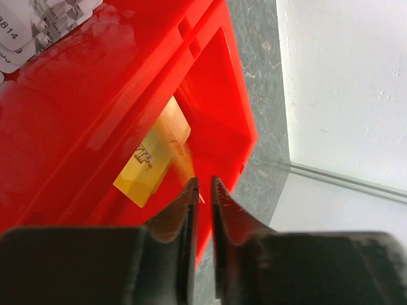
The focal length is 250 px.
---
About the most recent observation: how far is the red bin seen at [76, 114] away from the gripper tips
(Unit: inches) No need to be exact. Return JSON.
{"answer_in": 3}

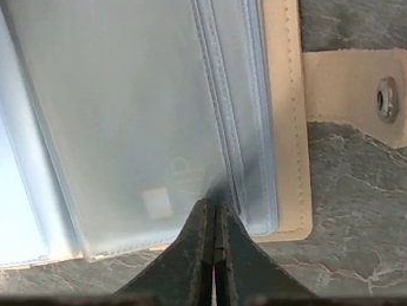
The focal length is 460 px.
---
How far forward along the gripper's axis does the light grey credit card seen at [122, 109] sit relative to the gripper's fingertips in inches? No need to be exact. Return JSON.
{"answer_in": 1}

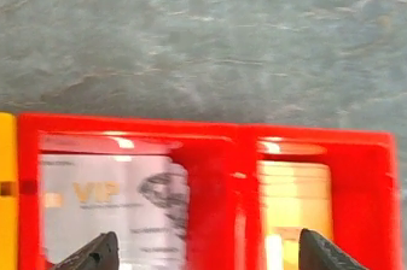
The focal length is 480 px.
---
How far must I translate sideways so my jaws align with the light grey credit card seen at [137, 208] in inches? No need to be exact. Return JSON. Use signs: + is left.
{"left_in": 2}

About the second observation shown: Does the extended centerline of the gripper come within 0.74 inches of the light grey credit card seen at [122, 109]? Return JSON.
{"answer": false}

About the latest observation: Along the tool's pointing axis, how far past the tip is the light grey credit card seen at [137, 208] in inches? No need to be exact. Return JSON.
{"answer_in": 4}

